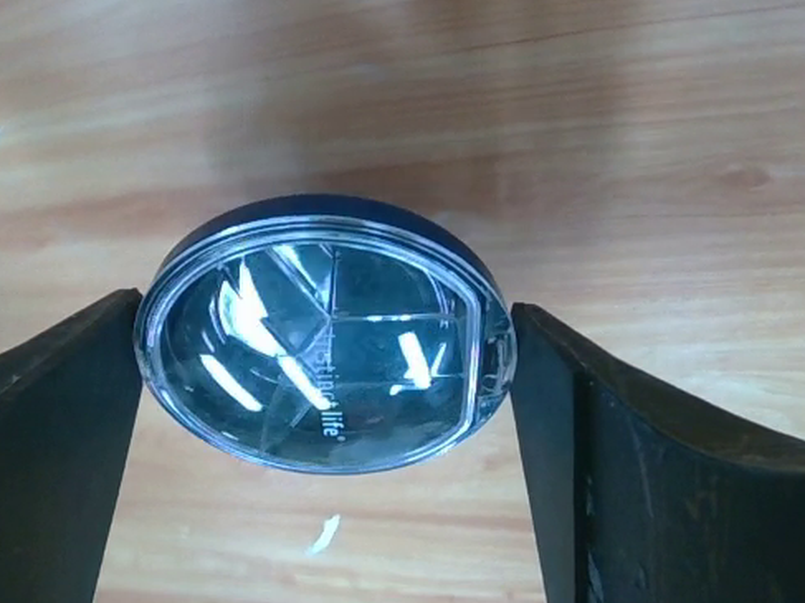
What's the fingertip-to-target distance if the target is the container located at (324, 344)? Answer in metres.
0.008 m.
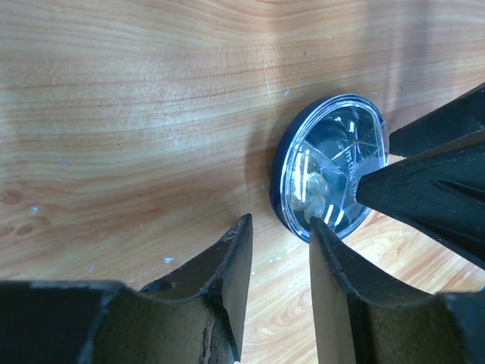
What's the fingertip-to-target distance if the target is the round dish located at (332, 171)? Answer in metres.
0.038 m.
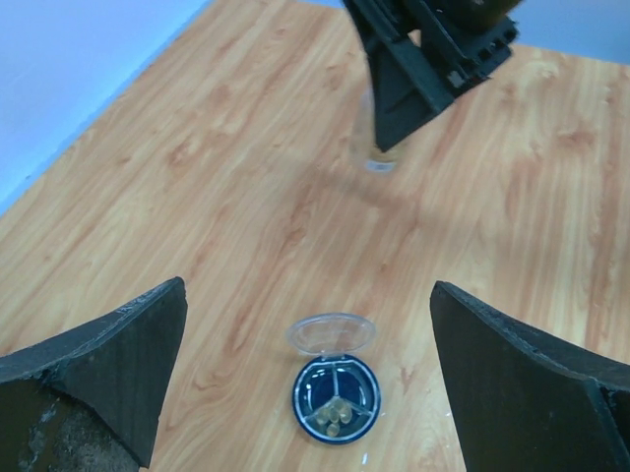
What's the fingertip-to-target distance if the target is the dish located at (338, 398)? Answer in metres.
0.240 m.
